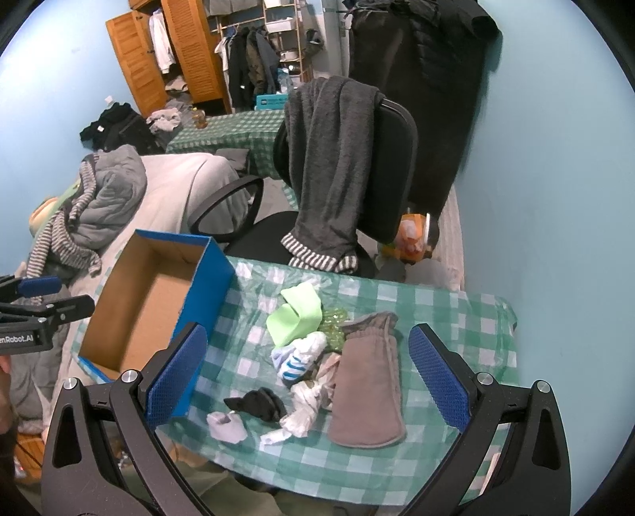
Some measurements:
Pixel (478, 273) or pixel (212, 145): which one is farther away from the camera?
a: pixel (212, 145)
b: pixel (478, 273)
a
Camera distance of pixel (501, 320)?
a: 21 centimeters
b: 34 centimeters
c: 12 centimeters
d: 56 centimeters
b
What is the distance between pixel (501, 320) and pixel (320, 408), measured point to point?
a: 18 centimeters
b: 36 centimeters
b
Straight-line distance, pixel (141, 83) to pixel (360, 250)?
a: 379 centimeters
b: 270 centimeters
b
